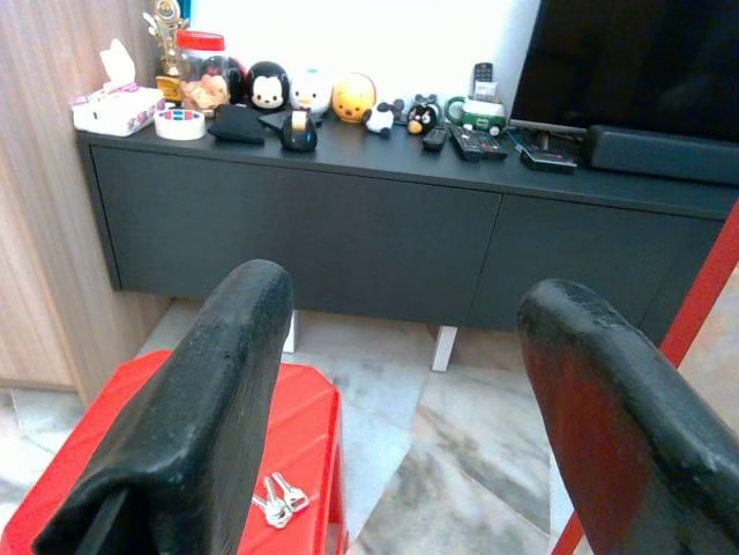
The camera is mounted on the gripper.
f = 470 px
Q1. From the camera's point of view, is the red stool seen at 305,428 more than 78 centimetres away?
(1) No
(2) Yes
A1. 1

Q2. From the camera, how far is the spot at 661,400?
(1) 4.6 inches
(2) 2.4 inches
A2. 2

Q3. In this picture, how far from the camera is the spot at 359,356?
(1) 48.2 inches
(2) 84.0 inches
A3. 1

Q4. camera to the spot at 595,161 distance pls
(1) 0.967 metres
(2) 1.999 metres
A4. 1

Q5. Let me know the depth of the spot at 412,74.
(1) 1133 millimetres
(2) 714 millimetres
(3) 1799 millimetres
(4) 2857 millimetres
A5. 1

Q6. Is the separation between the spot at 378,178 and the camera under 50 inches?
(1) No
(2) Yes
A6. 2

